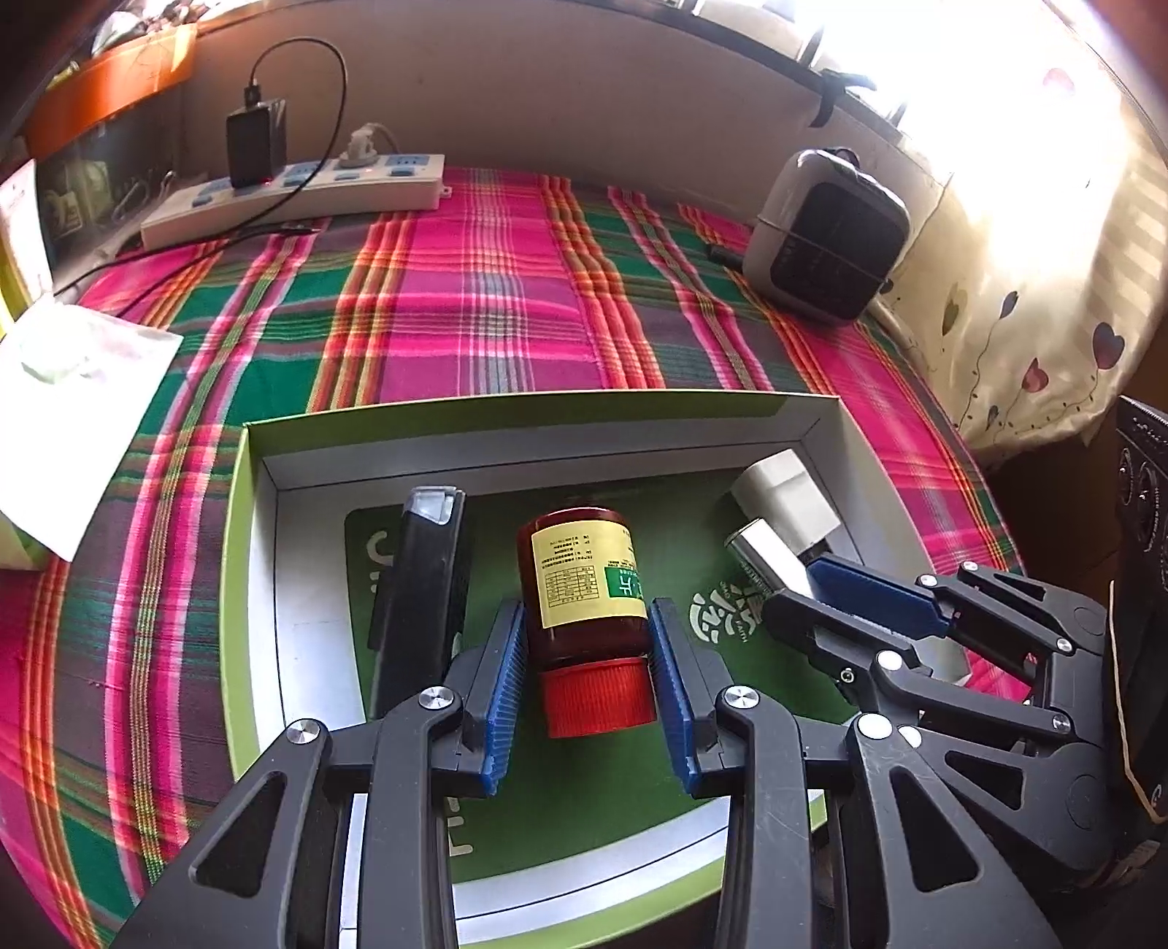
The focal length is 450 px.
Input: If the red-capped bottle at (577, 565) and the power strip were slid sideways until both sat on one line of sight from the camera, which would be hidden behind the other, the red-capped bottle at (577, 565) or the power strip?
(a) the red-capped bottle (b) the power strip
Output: (b) the power strip
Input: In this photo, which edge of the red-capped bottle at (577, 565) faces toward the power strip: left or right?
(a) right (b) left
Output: (b) left
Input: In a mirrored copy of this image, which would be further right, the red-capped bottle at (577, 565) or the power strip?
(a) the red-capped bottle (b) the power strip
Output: (b) the power strip
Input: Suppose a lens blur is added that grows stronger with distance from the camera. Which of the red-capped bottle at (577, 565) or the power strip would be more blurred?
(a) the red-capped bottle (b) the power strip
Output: (b) the power strip
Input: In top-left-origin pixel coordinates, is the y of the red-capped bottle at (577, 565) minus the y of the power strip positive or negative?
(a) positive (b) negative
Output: (a) positive
